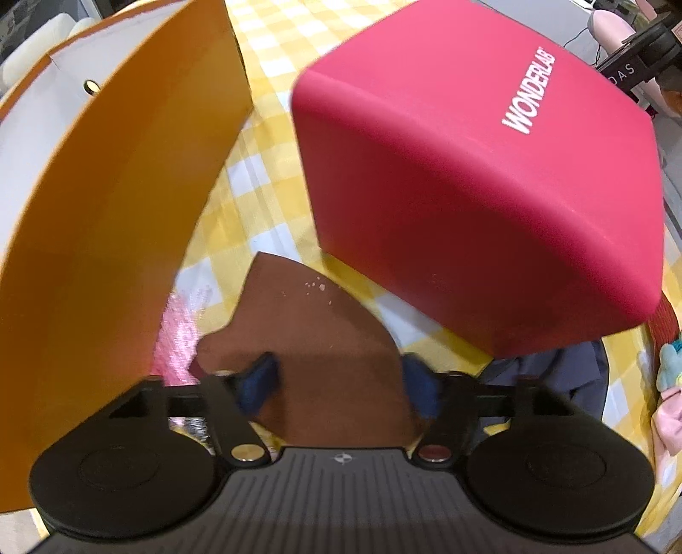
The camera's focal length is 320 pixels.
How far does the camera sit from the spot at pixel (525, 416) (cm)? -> about 6.5cm
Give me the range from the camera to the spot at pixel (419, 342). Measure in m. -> about 0.158m
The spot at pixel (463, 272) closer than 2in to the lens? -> no
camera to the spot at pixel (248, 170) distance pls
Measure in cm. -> about 19.3cm
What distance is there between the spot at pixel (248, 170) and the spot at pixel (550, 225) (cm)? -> about 18.2cm
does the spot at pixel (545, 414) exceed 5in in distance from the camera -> no
